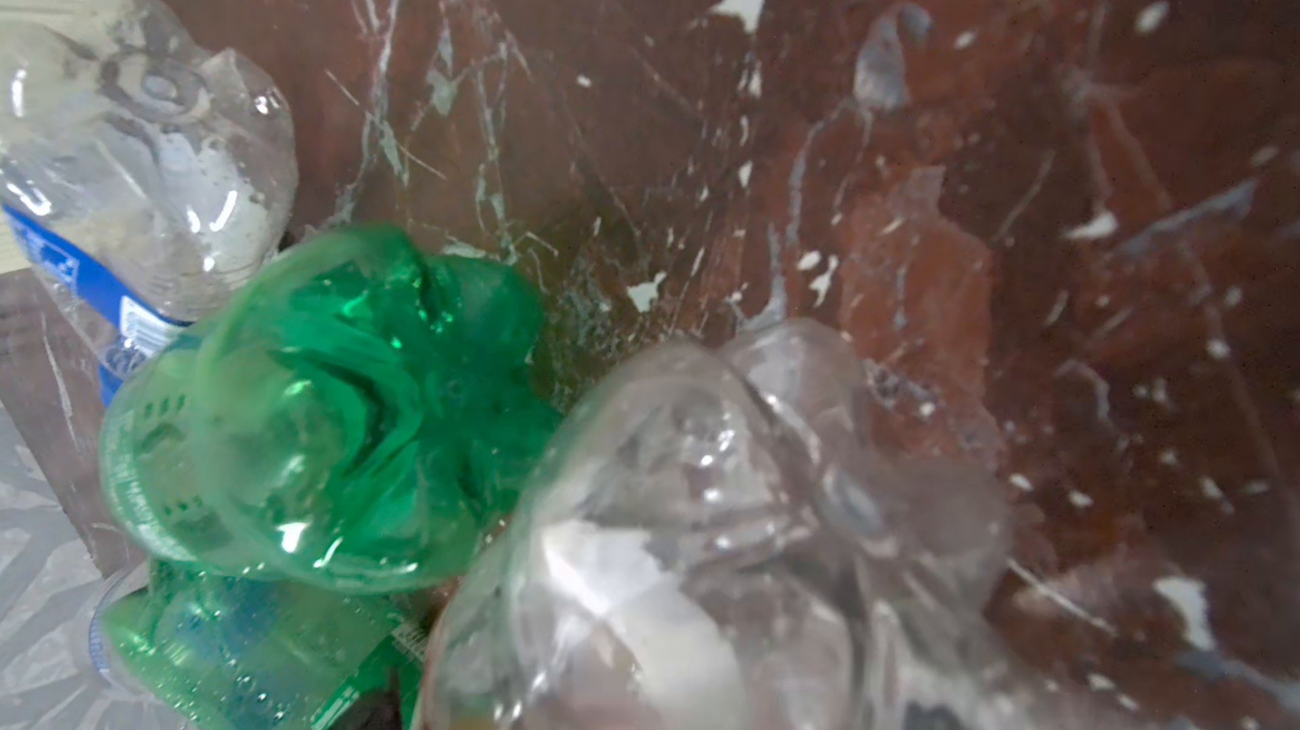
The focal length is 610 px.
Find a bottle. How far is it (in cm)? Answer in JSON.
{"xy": [132, 137], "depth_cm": 13.3}
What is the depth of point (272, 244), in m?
0.153
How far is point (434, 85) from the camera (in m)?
0.128
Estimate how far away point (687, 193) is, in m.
0.103
